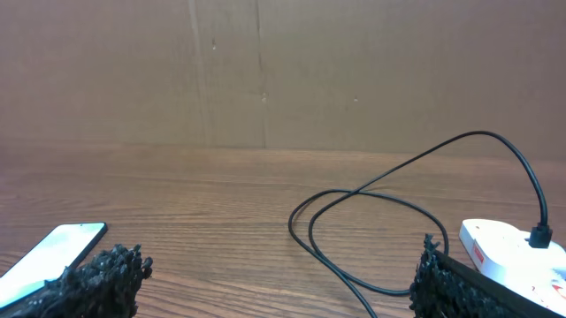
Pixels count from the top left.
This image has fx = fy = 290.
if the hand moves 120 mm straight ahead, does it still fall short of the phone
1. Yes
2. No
1.

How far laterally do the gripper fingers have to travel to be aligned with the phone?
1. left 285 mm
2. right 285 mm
1.

